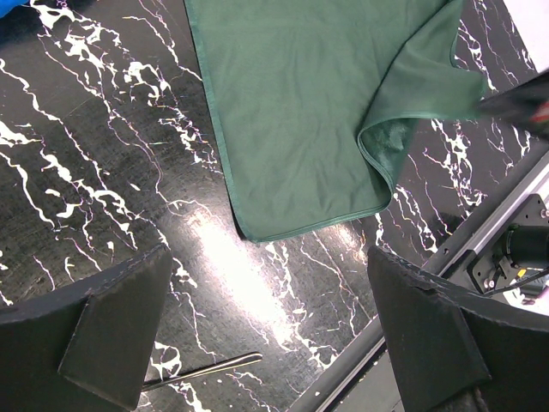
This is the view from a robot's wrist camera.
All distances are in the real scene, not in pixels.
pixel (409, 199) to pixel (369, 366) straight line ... 0.220 metres
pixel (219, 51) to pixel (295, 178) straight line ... 0.162 metres
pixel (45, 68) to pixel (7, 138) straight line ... 0.072 metres
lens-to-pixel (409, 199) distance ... 0.449 metres
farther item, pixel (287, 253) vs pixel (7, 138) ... pixel (287, 253)
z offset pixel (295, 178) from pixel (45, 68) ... 0.086 metres
